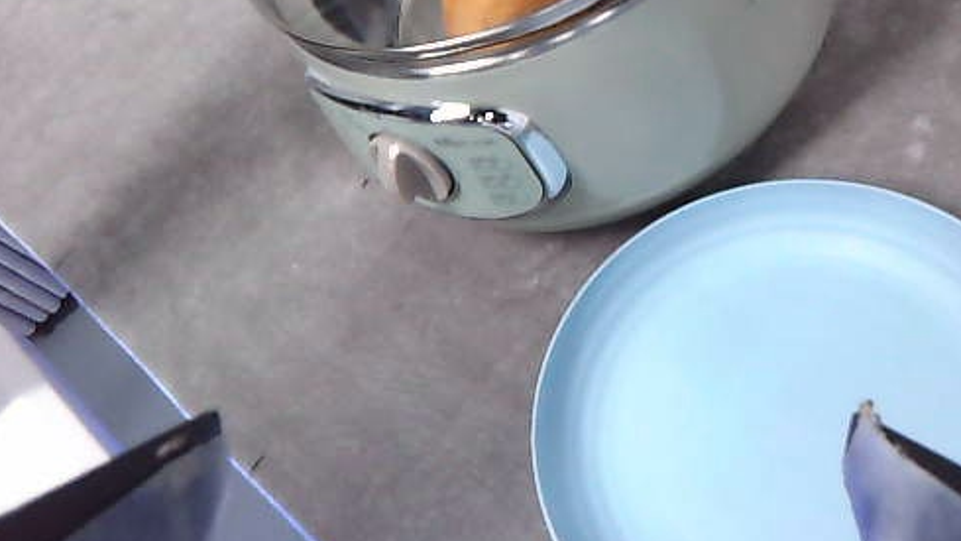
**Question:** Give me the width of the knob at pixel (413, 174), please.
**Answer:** ~3.7 centimetres

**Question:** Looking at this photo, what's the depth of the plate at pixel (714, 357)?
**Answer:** ~37.3 centimetres

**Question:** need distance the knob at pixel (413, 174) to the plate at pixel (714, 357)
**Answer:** ~14.7 centimetres

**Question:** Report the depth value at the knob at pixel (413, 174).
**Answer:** ~36.5 centimetres

